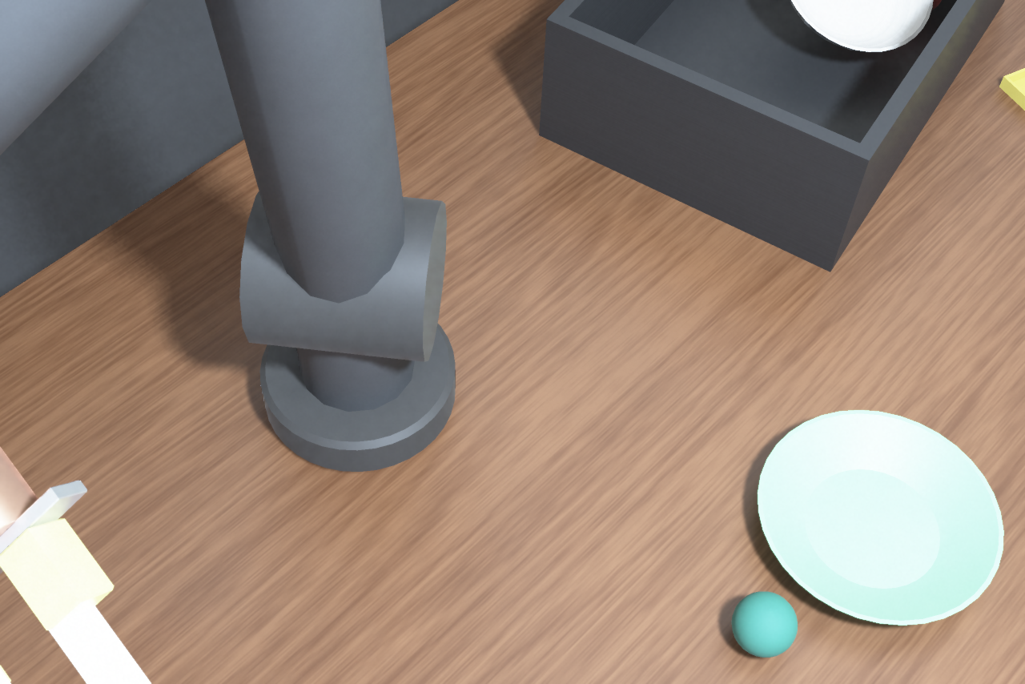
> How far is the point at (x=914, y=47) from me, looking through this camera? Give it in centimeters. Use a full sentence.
The depth of the point at (x=914, y=47) is 116.7 centimeters.
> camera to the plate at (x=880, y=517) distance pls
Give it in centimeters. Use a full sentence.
The distance from the camera to the plate at (x=880, y=517) is 88.5 centimeters.
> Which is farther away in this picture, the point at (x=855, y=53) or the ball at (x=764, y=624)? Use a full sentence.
Between the point at (x=855, y=53) and the ball at (x=764, y=624), the greater distance from the camera belongs to the point at (x=855, y=53).
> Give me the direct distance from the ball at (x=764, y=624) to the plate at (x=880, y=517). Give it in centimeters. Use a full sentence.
The 3D distance between the ball at (x=764, y=624) and the plate at (x=880, y=517) comes to 13.6 centimeters.
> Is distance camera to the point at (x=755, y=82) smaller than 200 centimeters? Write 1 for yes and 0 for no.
1
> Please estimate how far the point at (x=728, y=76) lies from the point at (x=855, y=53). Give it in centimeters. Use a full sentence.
The real-world distance between the point at (x=728, y=76) and the point at (x=855, y=53) is approximately 11.9 centimeters.
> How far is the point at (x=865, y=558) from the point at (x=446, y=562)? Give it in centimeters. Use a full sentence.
The vector from the point at (x=865, y=558) to the point at (x=446, y=562) has a length of 27.1 centimeters.
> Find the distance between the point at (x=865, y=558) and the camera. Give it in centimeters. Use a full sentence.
As far as I can tell, the point at (x=865, y=558) is 86.6 centimeters from the camera.
